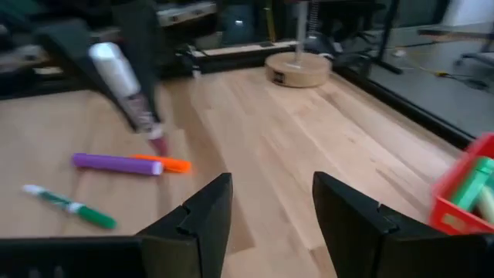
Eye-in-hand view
> The orange marker at [164, 163] is on the left or the right of the end effector?
left
> What's the along-axis gap between the gripper tips and the orange marker at [164, 163]?
19.3cm
